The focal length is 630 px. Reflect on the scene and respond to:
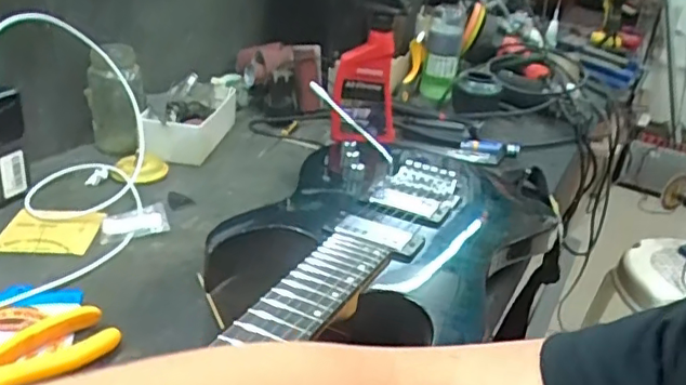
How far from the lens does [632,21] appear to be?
2150 mm

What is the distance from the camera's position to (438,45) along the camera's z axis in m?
1.38

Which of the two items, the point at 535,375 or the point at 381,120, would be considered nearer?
the point at 535,375

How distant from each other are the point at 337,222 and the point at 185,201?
0.24 meters

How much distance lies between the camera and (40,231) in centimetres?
68.6

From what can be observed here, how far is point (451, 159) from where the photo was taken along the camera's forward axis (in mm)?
923

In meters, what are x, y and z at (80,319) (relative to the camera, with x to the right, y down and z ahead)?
(-0.223, 0.108, 0.532)

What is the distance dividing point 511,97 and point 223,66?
20.46 inches

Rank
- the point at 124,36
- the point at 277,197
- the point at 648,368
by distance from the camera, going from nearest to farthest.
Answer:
the point at 648,368, the point at 277,197, the point at 124,36

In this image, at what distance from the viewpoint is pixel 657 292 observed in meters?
1.34

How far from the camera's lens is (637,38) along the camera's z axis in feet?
7.35

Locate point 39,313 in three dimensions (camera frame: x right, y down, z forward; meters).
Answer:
(-0.269, 0.107, 0.554)

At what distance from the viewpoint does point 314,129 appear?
1038 millimetres

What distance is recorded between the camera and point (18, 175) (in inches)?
28.70

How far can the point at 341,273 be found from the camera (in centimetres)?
51.6

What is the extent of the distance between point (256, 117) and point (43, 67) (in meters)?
0.34

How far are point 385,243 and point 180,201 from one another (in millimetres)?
304

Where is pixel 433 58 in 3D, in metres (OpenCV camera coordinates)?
(0.174, -0.257, 1.205)

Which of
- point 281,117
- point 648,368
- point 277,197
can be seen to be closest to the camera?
point 648,368

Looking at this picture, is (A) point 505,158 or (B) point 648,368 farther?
(A) point 505,158

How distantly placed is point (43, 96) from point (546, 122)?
0.82 meters

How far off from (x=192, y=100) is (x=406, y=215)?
1.498 feet

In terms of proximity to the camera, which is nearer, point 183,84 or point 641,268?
point 183,84
